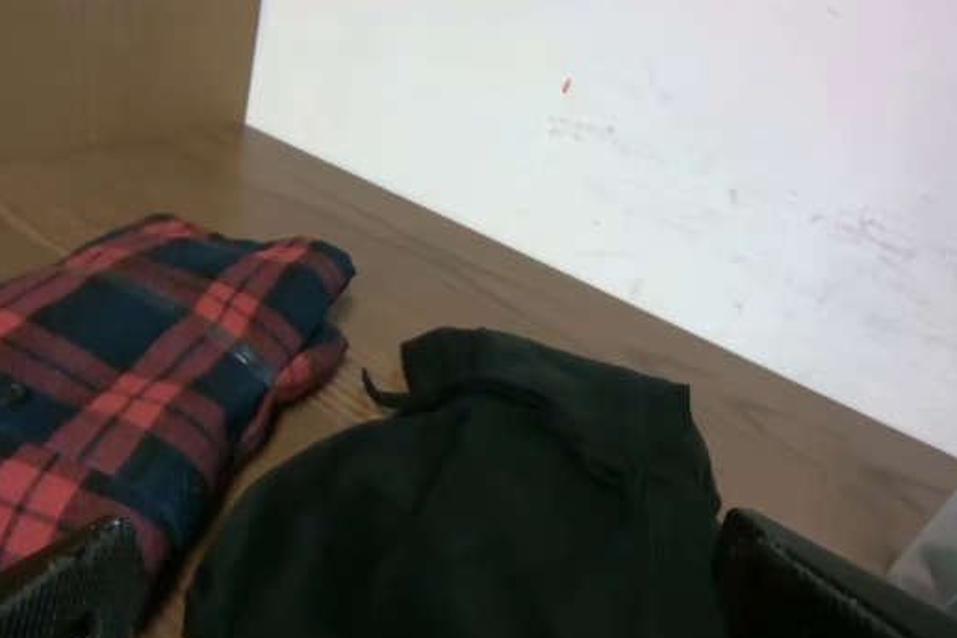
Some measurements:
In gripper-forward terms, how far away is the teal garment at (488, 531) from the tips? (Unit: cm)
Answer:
11.8 centimetres.
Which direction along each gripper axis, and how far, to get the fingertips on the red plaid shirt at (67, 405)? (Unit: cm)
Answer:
13.8 centimetres to the left, 5.9 centimetres down, 13.0 centimetres forward.
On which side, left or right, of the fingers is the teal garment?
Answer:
Right.
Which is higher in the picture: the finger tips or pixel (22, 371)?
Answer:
Pixel (22, 371).
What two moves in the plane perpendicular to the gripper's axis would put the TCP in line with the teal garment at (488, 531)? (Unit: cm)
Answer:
3.1 centimetres to the right, 11.3 centimetres down.
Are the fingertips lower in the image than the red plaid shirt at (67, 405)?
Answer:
Yes.
